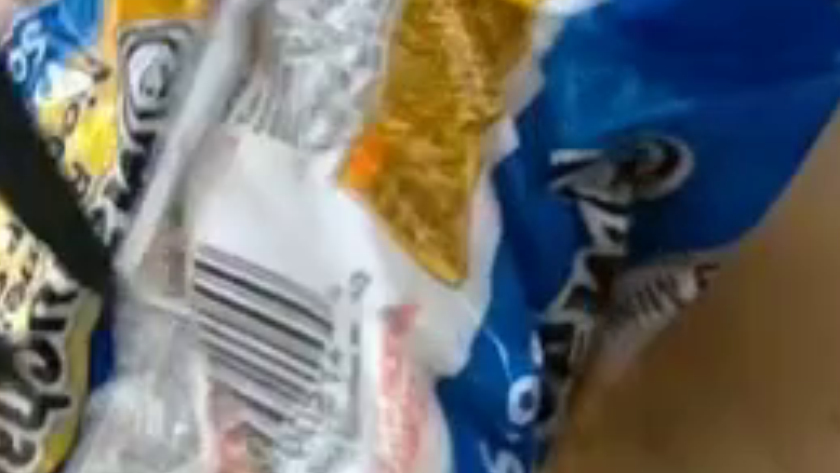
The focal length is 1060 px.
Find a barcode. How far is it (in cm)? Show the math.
Location: (261, 315)
Opposite edges: (262, 267), (262, 442)
Apparent size = 442 - 267 = 175 px
True size: about 1.7 cm
Depth = focal length * true size / apparent size = 1060 * 1.7 / 175 = 10.3 cm
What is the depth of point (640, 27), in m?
0.09
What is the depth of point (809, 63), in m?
0.09
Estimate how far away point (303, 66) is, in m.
0.10
